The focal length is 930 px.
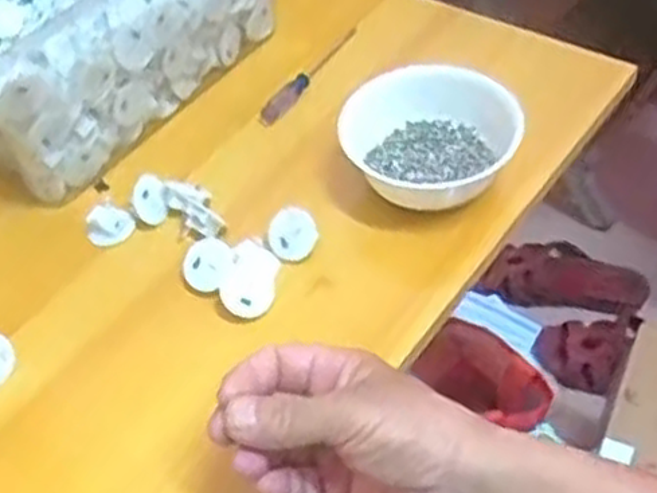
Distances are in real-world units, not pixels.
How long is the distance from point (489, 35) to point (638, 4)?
0.32 metres

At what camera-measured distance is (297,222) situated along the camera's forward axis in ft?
1.92

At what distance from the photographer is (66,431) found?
55.0cm

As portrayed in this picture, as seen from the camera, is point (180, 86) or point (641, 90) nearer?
point (180, 86)

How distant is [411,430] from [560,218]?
2.874 ft

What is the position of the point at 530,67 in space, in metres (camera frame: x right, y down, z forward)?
(0.160, -0.142, 0.743)

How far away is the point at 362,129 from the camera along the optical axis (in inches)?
25.60

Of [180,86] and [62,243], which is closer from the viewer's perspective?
[62,243]

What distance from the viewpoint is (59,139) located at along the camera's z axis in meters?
0.61

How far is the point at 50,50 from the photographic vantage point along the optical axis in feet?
2.10

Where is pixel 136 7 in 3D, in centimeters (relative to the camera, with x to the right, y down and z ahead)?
(-13.5, -16.9, 64.7)

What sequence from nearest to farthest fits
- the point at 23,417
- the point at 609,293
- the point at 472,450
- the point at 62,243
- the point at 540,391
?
the point at 472,450 < the point at 23,417 < the point at 62,243 < the point at 540,391 < the point at 609,293

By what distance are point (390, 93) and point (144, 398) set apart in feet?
0.86

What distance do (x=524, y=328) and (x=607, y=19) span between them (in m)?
0.37

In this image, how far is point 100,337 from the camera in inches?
23.24

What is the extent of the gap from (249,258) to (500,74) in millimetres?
308

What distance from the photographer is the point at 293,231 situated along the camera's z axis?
0.59 m

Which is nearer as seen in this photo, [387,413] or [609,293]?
[387,413]

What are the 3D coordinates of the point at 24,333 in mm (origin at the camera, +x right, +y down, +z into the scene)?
(-200, 58, 605)

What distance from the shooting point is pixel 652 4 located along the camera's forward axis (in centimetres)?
96.9

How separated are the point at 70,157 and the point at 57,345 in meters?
0.13

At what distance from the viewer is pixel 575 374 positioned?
1071 mm

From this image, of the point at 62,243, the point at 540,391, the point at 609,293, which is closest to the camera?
the point at 62,243
